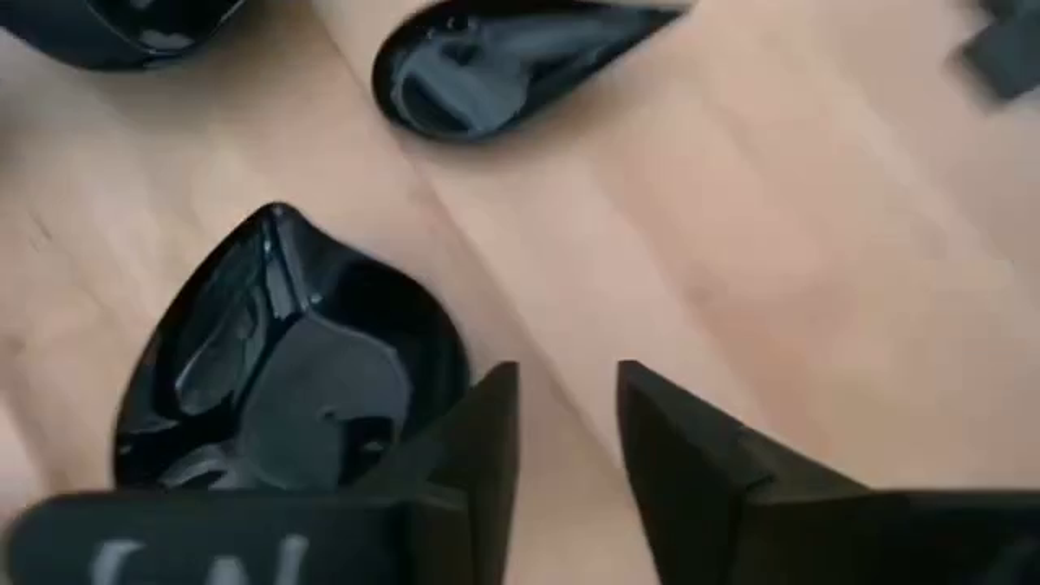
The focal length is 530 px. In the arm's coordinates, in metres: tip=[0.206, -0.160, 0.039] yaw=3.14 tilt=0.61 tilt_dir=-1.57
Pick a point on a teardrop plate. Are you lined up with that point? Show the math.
Teardrop plate: at (285, 382)
Where the gripper would land if lowered straight down: (559, 405)
Gap right in the picture ≈ -0.074 m
Gap up in the picture ≈ 0.006 m
Picture right, in the arm's axes = (cos(yaw), sin(yaw)) = (cos(3.14), sin(3.14)) = (-1.000, 0.002)
Picture up, in the arm's axes = (-sin(yaw), cos(yaw)) = (-0.002, -1.000)
Move = gap right · picture right + gap up · picture up = -0.074 · (-1.000, 0.002) + 0.006 · (-0.002, -1.000) = (0.074, -0.006) m
Goal = tip + move = (0.206, -0.160) + (0.074, -0.006) = (0.280, -0.166) m
Distance to move = √(0.074² + (-0.006)²) = 0.074 m
Lined up (within 0.02 m)? 0.074 ≥ 0.02, so no
